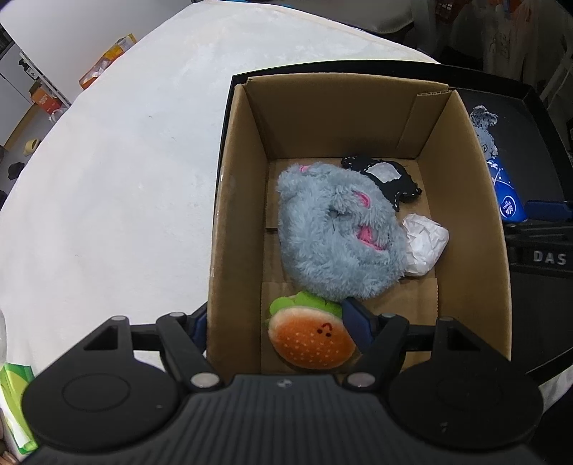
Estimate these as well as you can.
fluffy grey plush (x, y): <333, 235>
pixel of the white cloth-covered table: <107, 179>
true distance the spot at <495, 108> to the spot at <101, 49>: 62in
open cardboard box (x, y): <236, 222>
